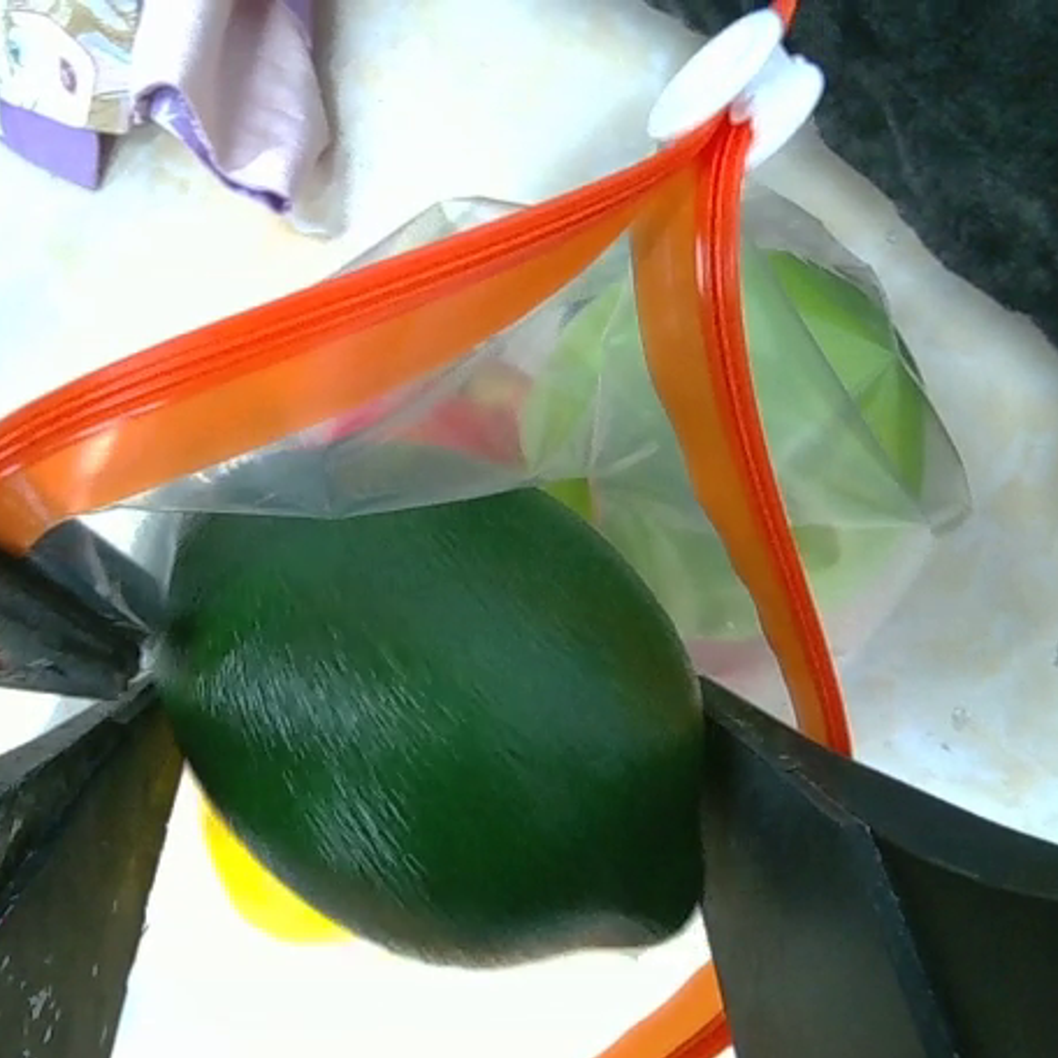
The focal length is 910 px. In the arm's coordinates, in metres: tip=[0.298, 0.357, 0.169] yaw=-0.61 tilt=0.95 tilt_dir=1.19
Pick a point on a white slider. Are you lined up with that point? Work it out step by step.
White slider: pixel (732, 82)
Spot straight below the gripper: (429, 687)
Error right in the image ≈ 0.048 m
Error up in the image ≈ 0.068 m
Image right, in the arm's axes = (cos(yaw), sin(yaw)) = (cos(-0.61), sin(-0.61)) = (0.820, -0.573)
Image up, in the arm's axes = (-sin(yaw), cos(yaw)) = (0.573, 0.820)
Move = error right * image right + error up * image up = 0.048 * (0.820, -0.573) + 0.068 * (0.573, 0.820) = (0.078, 0.028) m
Goal = tip + move = (0.298, 0.357) + (0.078, 0.028) = (0.376, 0.385) m
Distance to move = sqrt(0.078^2 + 0.028^2) = 0.083 m
Lined up (within 0.02 m)? 0.083 >= 0.02, so no
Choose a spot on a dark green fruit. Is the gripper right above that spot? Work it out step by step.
Dark green fruit: pixel (430, 706)
Spot straight below the gripper: (429, 687)
Error right in the image ≈ 0.014 m
Error up in the image ≈ 0.001 m
Image right, in the arm's axes = (cos(yaw), sin(yaw)) = (cos(-0.61), sin(-0.61)) = (0.820, -0.573)
Image up, in the arm's axes = (-sin(yaw), cos(yaw)) = (0.573, 0.820)
Move = error right * image right + error up * image up = 0.014 * (0.820, -0.573) + 0.001 * (0.573, 0.820) = (0.012, -0.007) m
Goal = tip + move = (0.298, 0.357) + (0.012, -0.007) = (0.310, 0.350) m
Distance to move = sqrt(0.012^2 + (-0.007)^2) = 0.014 m
Lined up (within 0.02 m)? 0.014 < 0.02, so yes
